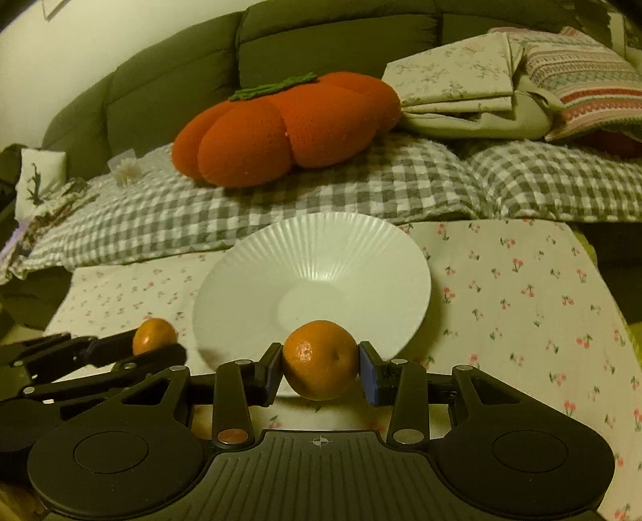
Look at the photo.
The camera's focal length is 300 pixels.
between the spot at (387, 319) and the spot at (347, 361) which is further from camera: The spot at (387, 319).
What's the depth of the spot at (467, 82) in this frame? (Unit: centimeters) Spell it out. Thirty-eight centimetres.
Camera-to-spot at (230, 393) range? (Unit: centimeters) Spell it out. Eight centimetres.
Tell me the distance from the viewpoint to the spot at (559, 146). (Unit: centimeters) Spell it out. Thirty-five centimetres.
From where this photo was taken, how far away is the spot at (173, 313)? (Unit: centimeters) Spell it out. Thirty-one centimetres.
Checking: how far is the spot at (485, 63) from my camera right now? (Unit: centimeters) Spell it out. Thirty-six centimetres.
